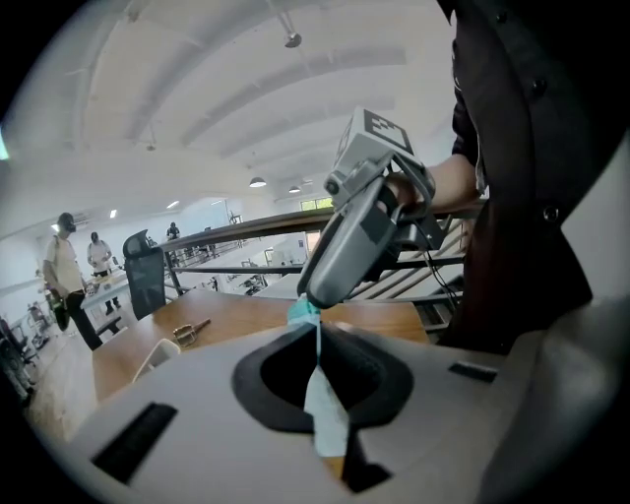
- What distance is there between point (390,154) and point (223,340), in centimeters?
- 49.2 centimeters
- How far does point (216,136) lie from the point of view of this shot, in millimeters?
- 2930 millimeters
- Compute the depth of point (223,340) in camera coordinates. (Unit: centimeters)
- 32.0 centimeters
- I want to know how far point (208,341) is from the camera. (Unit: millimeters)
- 312 millimeters
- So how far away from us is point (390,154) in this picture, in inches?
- 3.9 inches
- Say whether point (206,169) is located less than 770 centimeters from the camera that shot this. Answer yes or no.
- Yes
